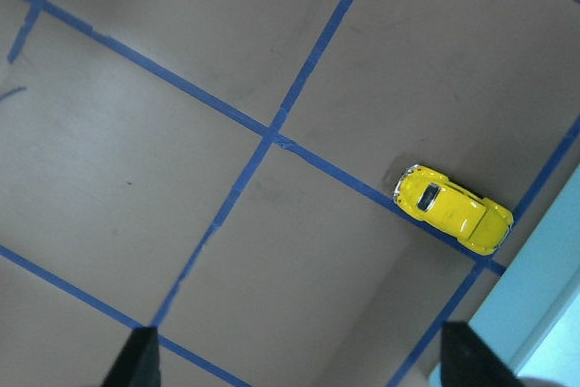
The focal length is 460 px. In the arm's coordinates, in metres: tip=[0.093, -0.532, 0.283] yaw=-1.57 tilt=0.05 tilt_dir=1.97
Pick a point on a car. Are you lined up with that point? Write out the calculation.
Car: at (472, 218)
Spot straight below the gripper: (291, 192)
Offset right in the image: about 0.158 m
Offset up in the image: about -0.017 m
Image right, in the arm's axes = (cos(yaw), sin(yaw)) = (cos(-1.57), sin(-1.57)) = (0.001, -1.000)
Image up, in the arm's axes = (-sin(yaw), cos(yaw)) = (1.000, 0.001)
Move = offset right * image right + offset up * image up = 0.158 * (0.001, -1.000) + (-0.017) * (1.000, 0.001) = (-0.017, -0.158) m
Target = tip + move = (0.093, -0.532) + (-0.017, -0.158) = (0.076, -0.690) m
Length of the move = sqrt((-0.017)^2 + (-0.158)^2) = 0.159 m
Lined up (within 0.02 m)? 0.159 >= 0.02, so no
